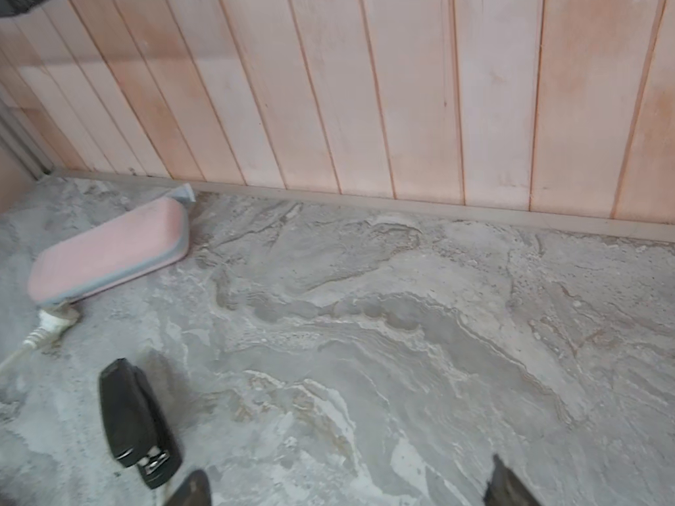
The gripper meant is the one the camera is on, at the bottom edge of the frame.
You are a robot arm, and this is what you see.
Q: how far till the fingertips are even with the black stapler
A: 0.157 metres
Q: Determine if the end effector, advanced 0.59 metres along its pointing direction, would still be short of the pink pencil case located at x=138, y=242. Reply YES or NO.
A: NO
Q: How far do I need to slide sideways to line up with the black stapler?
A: left: 0.150 metres
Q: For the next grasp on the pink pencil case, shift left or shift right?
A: left
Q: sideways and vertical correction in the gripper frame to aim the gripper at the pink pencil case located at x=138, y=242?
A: left: 0.231 metres, down: 0.121 metres
